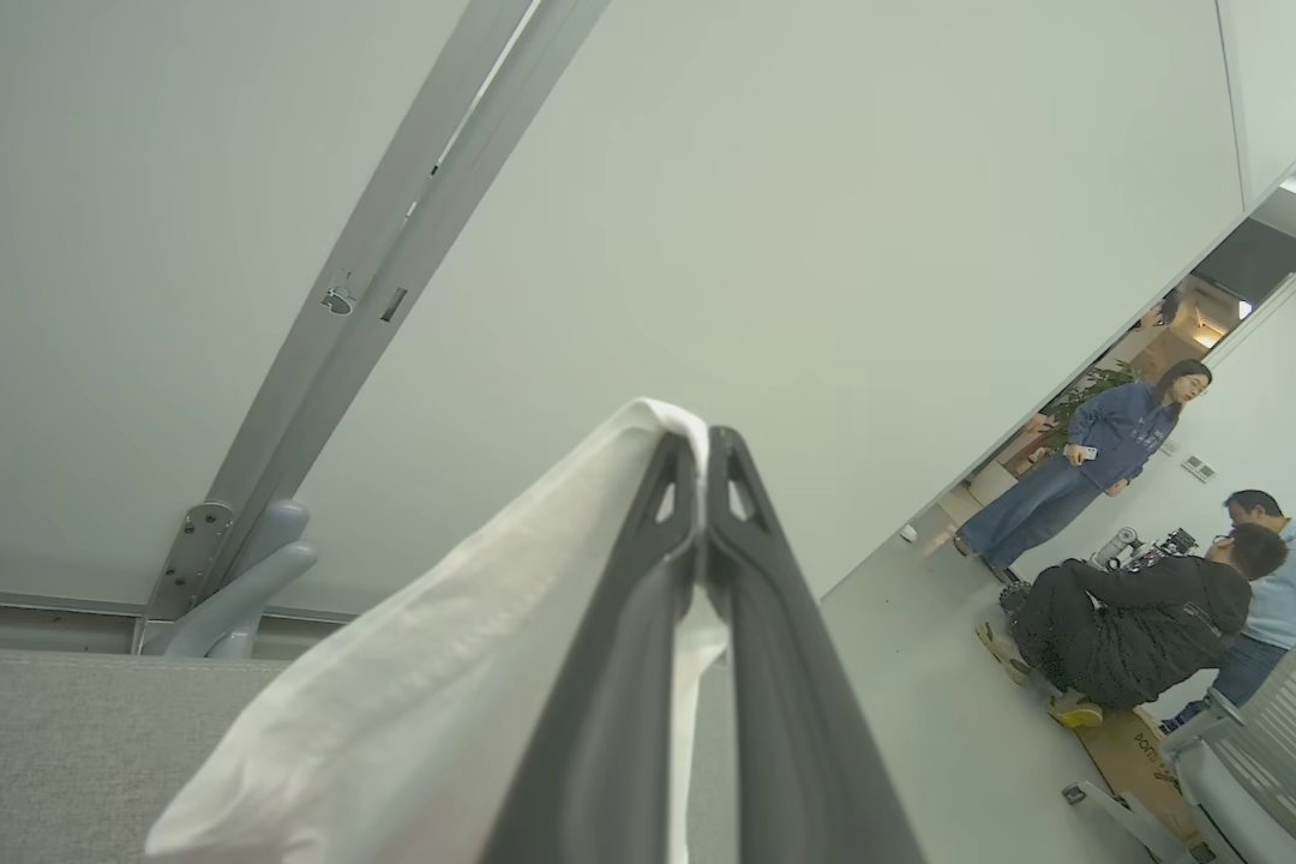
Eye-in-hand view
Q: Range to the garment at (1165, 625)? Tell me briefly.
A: 7.3 ft or so.
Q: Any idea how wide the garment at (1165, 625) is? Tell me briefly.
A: The garment at (1165, 625): about 1.7 ft.
